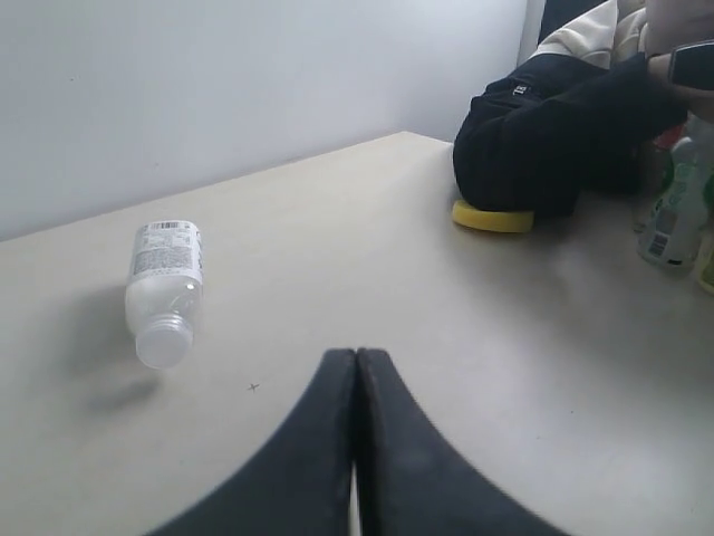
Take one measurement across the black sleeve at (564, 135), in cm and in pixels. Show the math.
Physical size ≈ 24.0 cm
Endpoints: (459, 135), (657, 135)
Size in the image = 657 - 459 = 198 px
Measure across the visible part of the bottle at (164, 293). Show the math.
Physical size ≈ 6.0 cm
Endpoints: (126, 289), (201, 298)
Size in the image = √((201 - 126)² + (298 - 289)²) = 76 px
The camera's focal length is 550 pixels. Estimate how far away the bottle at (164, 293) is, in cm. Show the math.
Depth = focal length · physical size / size in the image = 550 · 6.0 / 76 = 43.4 cm
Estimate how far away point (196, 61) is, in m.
0.730
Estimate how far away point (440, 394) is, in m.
0.431
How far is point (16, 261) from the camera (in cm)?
58.0
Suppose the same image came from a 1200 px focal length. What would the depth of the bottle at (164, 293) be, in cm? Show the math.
Depth = focal length · physical size / size in the image = 1200 · 6.0 / 76 = 94.7 cm
